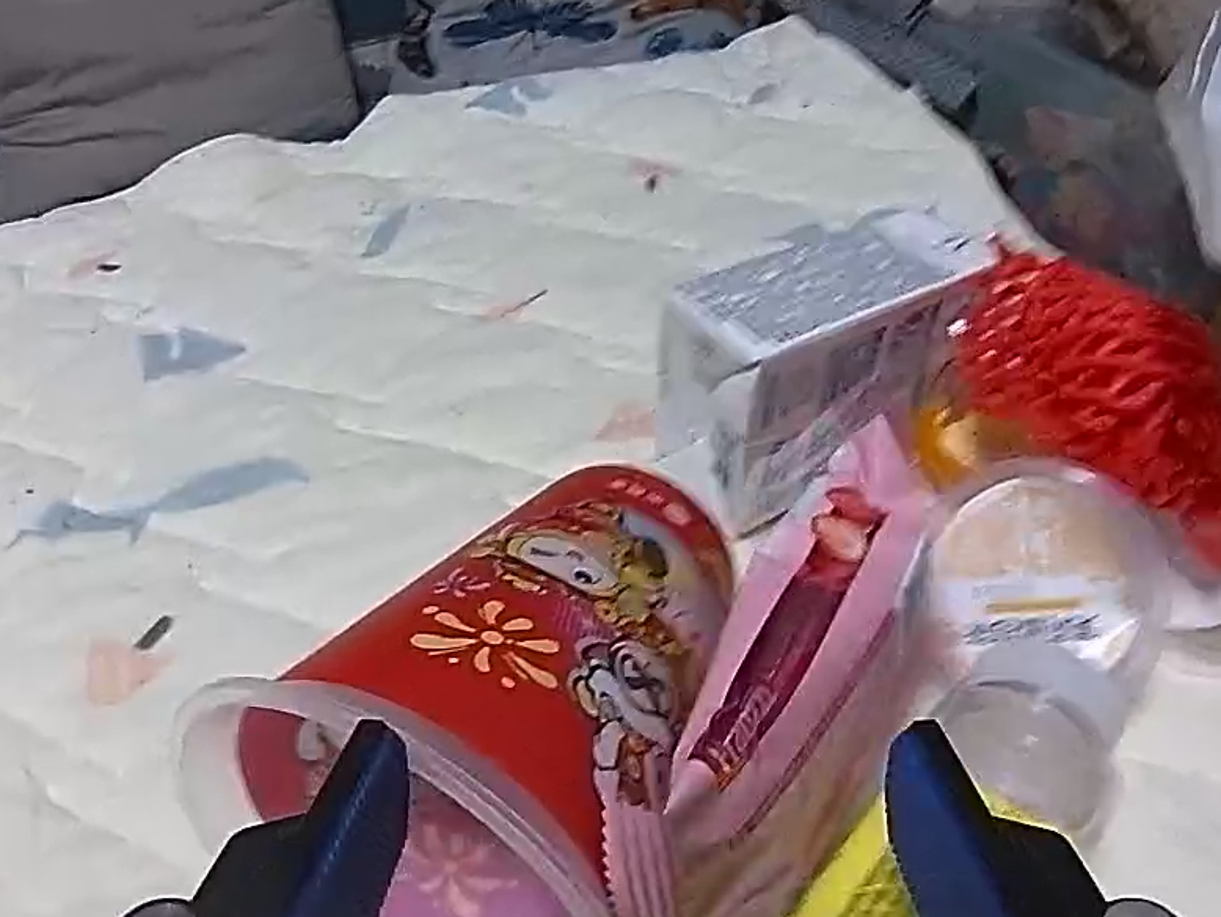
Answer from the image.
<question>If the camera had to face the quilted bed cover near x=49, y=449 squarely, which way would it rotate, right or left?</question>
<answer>left</answer>
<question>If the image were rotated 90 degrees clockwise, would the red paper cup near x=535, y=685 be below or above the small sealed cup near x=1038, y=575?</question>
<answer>above</answer>
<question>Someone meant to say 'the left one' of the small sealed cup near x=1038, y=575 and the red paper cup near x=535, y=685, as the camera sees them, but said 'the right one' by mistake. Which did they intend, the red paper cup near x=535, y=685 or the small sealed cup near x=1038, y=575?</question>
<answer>the red paper cup</answer>
